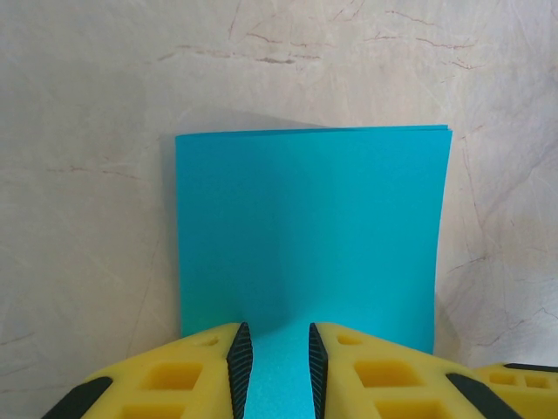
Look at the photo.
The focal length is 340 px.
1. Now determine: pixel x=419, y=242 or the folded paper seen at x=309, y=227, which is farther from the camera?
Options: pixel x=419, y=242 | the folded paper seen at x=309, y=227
pixel x=419, y=242
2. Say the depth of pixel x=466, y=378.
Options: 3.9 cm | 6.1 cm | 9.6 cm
6.1 cm
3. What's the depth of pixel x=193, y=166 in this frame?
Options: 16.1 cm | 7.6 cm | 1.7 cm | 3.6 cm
7.6 cm
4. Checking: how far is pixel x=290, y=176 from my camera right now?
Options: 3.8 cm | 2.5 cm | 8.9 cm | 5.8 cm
8.9 cm
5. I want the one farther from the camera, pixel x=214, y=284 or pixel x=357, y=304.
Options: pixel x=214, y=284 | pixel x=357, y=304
pixel x=357, y=304
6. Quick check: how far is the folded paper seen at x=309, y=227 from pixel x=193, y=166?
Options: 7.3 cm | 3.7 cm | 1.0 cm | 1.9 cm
3.7 cm
